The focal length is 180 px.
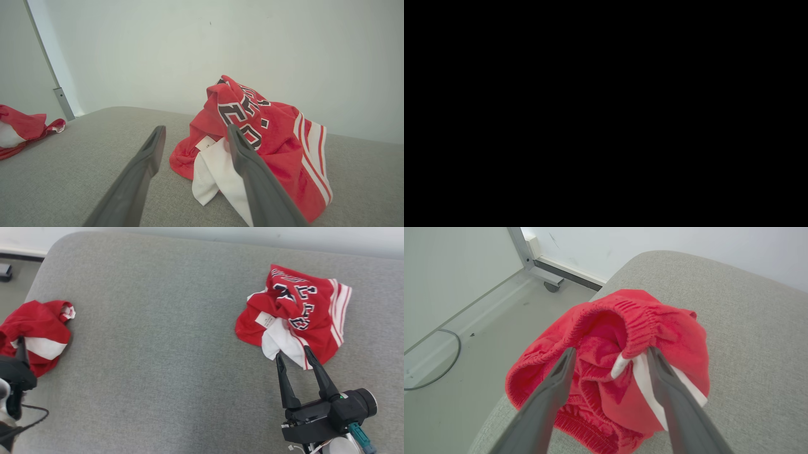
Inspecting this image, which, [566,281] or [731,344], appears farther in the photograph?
[566,281]

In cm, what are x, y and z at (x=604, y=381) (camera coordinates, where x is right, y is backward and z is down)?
(-0.1, -12.5, 3.0)

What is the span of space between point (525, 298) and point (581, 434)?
794mm

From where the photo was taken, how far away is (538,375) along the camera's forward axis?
155 millimetres

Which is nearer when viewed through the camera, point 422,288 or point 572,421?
point 572,421

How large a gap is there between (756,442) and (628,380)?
0.151 meters

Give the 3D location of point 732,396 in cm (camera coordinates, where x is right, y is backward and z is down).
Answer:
(13.7, -18.3, 6.1)

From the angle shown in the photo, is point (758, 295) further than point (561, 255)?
No

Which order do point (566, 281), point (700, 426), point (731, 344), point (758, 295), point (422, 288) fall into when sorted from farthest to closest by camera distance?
1. point (566, 281)
2. point (422, 288)
3. point (758, 295)
4. point (731, 344)
5. point (700, 426)

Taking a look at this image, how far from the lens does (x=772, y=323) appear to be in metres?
0.257

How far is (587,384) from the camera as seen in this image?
5.29 inches

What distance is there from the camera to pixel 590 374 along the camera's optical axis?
5.05 inches

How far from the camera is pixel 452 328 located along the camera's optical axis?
0.683 meters

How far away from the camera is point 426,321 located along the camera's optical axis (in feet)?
1.829

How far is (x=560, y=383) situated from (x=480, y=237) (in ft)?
2.437

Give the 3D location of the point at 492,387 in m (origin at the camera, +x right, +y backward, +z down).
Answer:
(-0.372, -0.565, 0.153)

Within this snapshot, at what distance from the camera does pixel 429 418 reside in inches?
19.39

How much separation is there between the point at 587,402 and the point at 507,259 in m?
0.785

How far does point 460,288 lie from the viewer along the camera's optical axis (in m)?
0.605

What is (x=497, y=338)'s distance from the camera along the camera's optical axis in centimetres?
70.8

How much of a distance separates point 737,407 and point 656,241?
0.483 metres

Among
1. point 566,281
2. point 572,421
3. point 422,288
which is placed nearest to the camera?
point 572,421

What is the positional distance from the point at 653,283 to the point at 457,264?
24.90 inches
